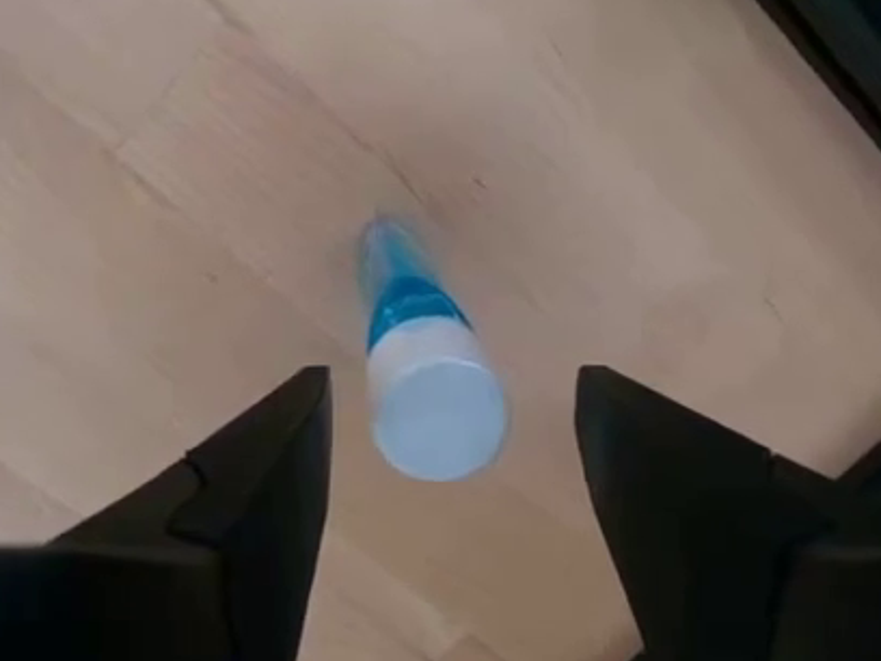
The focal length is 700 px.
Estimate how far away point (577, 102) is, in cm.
18.6
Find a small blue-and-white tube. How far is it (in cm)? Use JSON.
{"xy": [422, 370], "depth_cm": 11.2}
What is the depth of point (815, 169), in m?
0.196
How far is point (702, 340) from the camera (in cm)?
20.7
